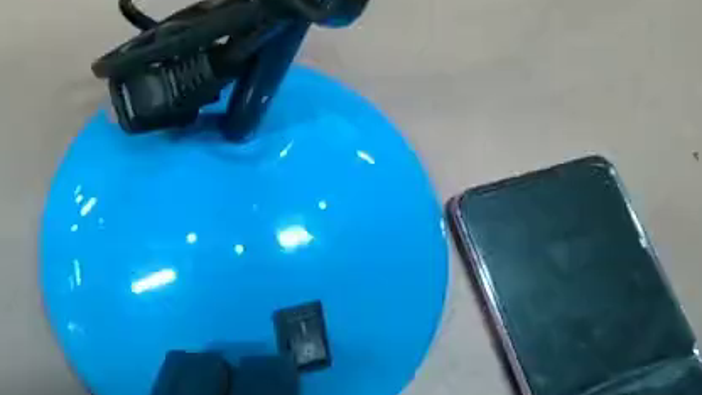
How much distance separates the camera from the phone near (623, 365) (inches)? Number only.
9
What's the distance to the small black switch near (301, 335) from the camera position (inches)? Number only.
7
